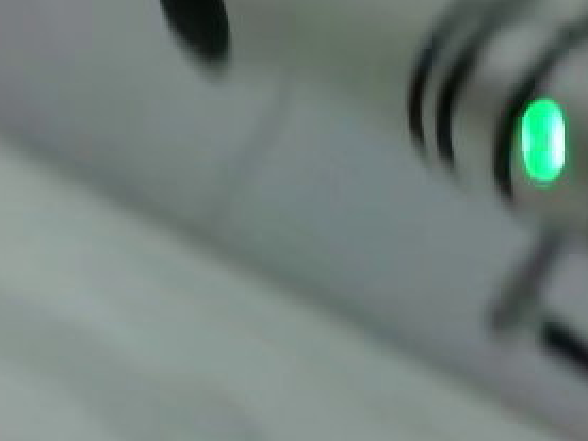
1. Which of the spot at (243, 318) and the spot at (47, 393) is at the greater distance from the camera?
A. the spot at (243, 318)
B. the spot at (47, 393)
A. the spot at (243, 318)
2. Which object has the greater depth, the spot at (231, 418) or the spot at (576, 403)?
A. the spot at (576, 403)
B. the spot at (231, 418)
A. the spot at (576, 403)
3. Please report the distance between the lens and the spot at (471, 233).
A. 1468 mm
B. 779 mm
B. 779 mm
